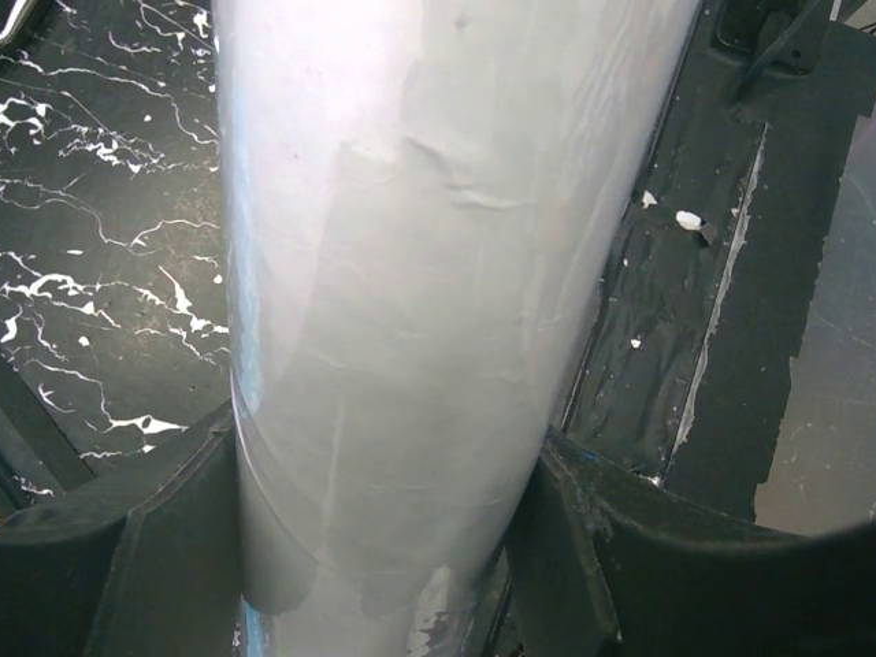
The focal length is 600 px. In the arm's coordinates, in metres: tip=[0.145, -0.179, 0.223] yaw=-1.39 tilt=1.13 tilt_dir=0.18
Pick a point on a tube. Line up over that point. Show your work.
Tube: pixel (437, 122)
Where the gripper would land: (375, 404)
Offset right in the image ≈ 0.007 m
Offset up in the image ≈ 0.018 m
Image right, in the arm's axes = (cos(yaw), sin(yaw)) = (cos(-1.39), sin(-1.39)) = (0.180, -0.984)
Image up, in the arm's axes = (-sin(yaw), cos(yaw)) = (0.984, 0.180)
Move = offset right × image right + offset up × image up = 0.007 × (0.180, -0.984) + 0.018 × (0.984, 0.180) = (0.019, -0.004) m
New position = tip + move = (0.145, -0.179) + (0.019, -0.004) = (0.164, -0.183) m
Length of the move = √(0.019² + (-0.004)²) = 0.019 m
Lined up before the move (within 0.02 m)? 0.019 < 0.02, so yes
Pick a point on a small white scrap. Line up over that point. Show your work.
Small white scrap: pixel (687, 219)
Where the gripper would land: (375, 404)
Offset right in the image ≈ 0.198 m
Offset up in the image ≈ 0.148 m
Image right, in the arm's axes = (cos(yaw), sin(yaw)) = (cos(-1.39), sin(-1.39)) = (0.180, -0.984)
Image up, in the arm's axes = (-sin(yaw), cos(yaw)) = (0.984, 0.180)
Move = offset right × image right + offset up × image up = 0.198 × (0.180, -0.984) + 0.148 × (0.984, 0.180) = (0.181, -0.168) m
New position = tip + move = (0.145, -0.179) + (0.181, -0.168) = (0.326, -0.347) m
Length of the move = √(0.181² + (-0.168)²) = 0.247 m
Lined up before the move (within 0.02 m)? 0.247 ≥ 0.02, so no
